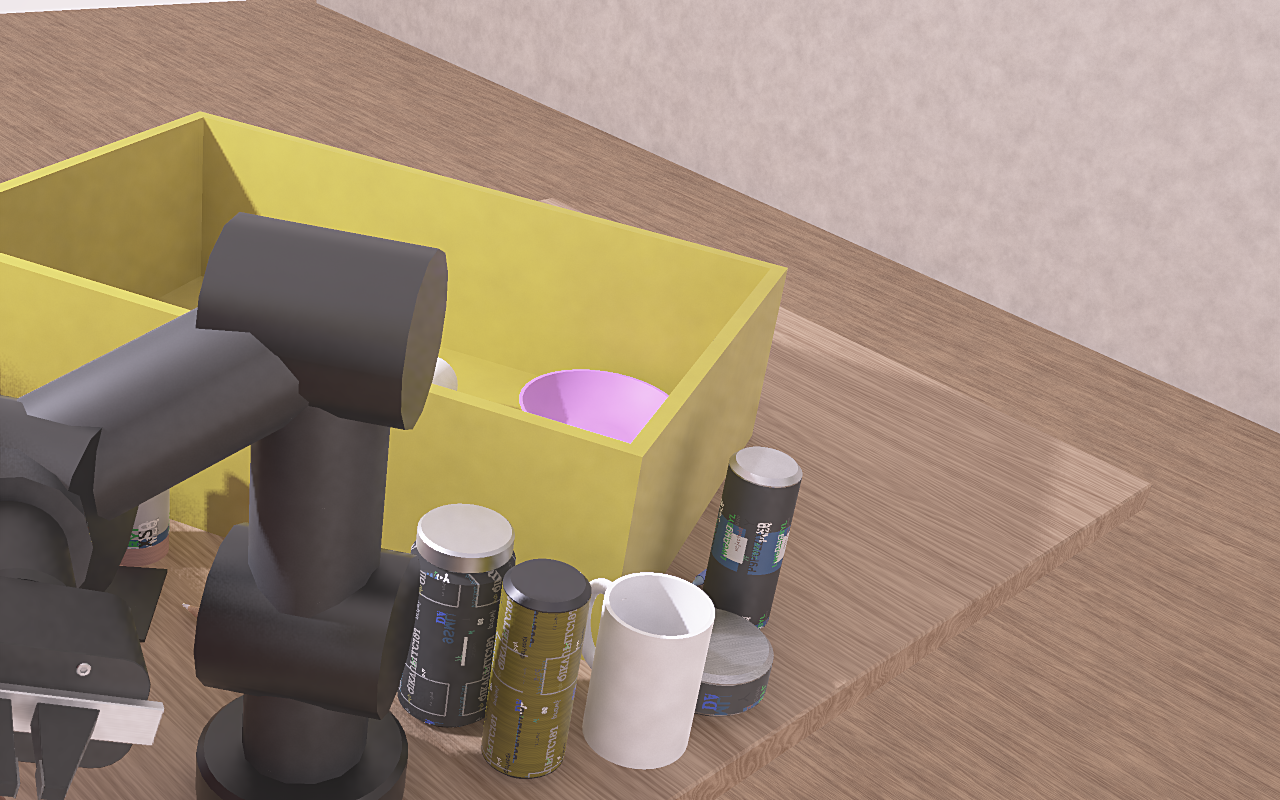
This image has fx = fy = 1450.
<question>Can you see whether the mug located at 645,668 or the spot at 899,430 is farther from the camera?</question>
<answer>the spot at 899,430</answer>
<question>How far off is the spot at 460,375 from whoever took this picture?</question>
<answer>1.37 m</answer>
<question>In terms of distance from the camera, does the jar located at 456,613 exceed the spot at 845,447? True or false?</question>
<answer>false</answer>
